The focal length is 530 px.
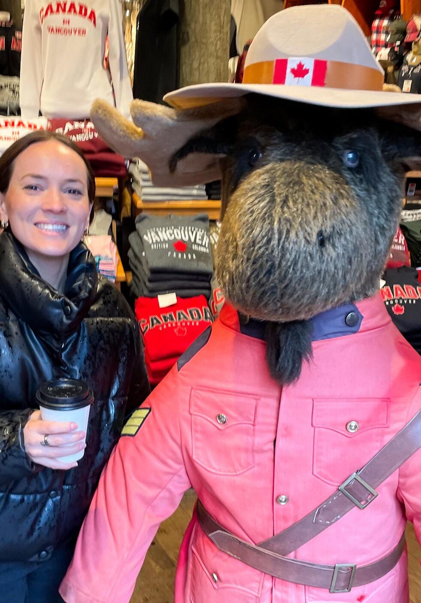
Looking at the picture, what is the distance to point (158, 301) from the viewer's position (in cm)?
230

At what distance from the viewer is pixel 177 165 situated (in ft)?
3.28

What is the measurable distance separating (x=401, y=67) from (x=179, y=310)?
5.93 ft

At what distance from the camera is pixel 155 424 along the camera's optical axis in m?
0.93

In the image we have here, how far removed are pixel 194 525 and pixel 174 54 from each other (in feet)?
7.52

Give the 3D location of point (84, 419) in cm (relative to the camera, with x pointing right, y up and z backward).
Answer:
(-20, -18, -82)

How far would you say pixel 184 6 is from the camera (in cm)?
254

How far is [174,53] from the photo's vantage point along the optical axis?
8.56 ft

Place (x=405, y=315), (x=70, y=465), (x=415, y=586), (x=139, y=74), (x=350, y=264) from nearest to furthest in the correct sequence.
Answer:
(x=350, y=264) → (x=70, y=465) → (x=415, y=586) → (x=405, y=315) → (x=139, y=74)

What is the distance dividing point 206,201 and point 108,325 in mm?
1590

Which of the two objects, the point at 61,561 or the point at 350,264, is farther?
the point at 61,561

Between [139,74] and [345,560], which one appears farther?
[139,74]

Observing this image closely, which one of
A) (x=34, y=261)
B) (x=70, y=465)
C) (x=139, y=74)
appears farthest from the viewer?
(x=139, y=74)

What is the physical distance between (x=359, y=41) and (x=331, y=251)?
0.33m

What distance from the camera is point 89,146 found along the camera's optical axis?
2.26 metres

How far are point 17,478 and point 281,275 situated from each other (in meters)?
0.59

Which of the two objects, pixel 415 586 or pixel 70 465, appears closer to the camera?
pixel 70 465

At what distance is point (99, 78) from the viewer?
2.63 meters

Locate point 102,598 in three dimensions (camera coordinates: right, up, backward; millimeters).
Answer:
(-192, -527, -934)

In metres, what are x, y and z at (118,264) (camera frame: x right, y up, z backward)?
(-0.41, 0.16, -2.33)

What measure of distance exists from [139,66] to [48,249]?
6.73 ft

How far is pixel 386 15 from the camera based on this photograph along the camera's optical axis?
329cm

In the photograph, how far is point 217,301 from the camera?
2.28 meters
